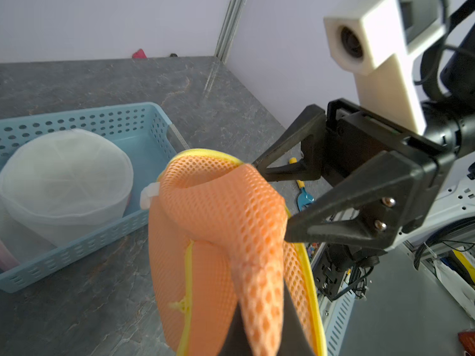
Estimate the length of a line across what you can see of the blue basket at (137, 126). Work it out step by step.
Physical size ~ 22.2 cm
Edge pixels: (58, 112), (77, 259)
Size in pixels = sqrt((77 - 58)**2 + (259 - 112)**2) = 148 px
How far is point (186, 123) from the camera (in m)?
0.582
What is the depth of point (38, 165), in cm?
32.7
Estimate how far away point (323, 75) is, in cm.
68.8
